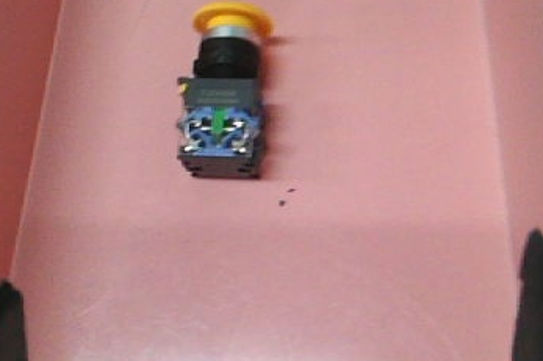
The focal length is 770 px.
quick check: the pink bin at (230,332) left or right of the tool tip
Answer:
left
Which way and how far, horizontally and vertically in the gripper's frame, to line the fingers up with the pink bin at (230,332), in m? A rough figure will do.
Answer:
0.01 to the left, 0.13 down
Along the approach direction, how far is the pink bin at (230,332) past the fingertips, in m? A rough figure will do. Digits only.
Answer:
0.17
